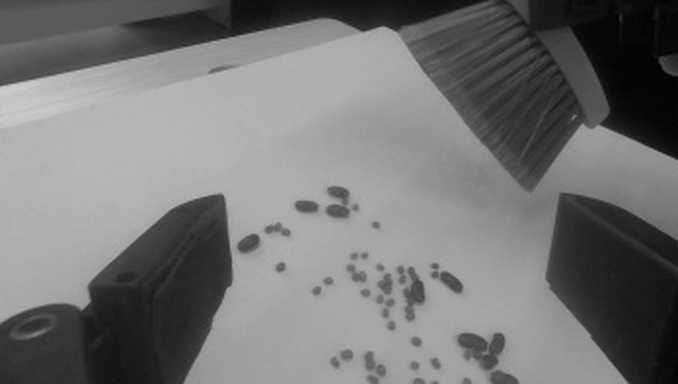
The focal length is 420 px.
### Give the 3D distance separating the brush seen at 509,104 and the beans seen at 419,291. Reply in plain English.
Straight-line distance, the brush seen at 509,104 to the beans seen at 419,291: 12.6 cm.

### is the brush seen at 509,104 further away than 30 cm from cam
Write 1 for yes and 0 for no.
0

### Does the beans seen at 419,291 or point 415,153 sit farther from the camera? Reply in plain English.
Of the beans seen at 419,291 and point 415,153, the one sitting further away is point 415,153.

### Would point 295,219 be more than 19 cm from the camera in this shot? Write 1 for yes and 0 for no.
1

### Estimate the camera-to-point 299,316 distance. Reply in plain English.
Point 299,316 is at a depth of 23.2 cm.

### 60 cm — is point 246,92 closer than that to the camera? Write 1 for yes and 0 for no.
1

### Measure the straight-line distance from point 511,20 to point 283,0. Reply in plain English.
The distance of point 511,20 from point 283,0 is about 137.2 cm.

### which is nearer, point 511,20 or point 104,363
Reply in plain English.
Depth-wise, of point 511,20 and point 104,363, the nearer is point 104,363.

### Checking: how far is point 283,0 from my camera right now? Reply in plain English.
Relative to the camera, point 283,0 sits at a depth of 145.9 cm.

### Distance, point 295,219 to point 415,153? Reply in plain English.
The segment joining point 295,219 and point 415,153 has a length of 13.8 cm.

